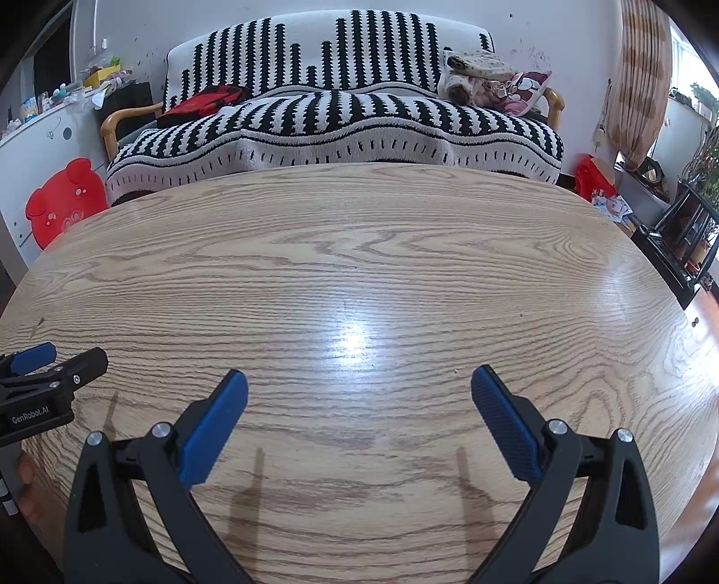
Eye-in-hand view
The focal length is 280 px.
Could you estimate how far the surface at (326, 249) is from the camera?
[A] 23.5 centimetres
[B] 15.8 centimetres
[A]
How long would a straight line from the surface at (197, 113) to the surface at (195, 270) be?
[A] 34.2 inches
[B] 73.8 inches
[A]
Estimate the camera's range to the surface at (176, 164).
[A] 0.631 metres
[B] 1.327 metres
[A]
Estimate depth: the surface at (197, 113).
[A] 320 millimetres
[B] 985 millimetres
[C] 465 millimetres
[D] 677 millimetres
[D]
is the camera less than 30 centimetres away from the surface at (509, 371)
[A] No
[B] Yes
[B]
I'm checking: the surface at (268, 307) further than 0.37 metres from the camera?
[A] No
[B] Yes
[A]
